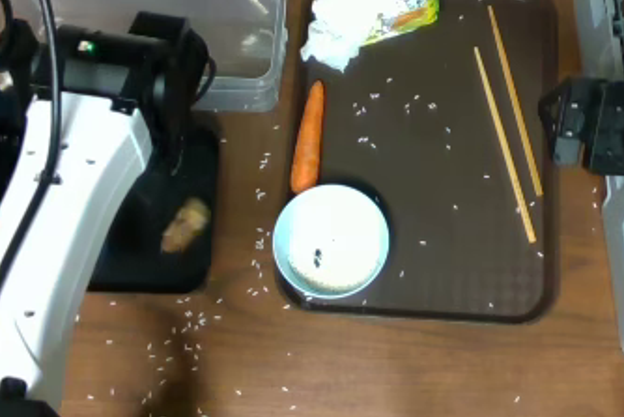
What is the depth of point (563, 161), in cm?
63.3
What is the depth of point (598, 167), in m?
0.610
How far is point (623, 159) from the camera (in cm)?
61.3
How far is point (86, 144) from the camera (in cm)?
48.7
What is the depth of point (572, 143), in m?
0.630
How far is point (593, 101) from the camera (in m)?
0.610
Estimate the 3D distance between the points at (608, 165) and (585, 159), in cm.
1.6
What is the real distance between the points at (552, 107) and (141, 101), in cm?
33.3
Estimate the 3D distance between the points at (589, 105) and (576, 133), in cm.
2.2
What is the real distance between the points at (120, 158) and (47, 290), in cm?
9.3
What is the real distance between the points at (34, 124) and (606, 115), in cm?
37.7
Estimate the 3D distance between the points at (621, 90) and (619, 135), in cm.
3.2
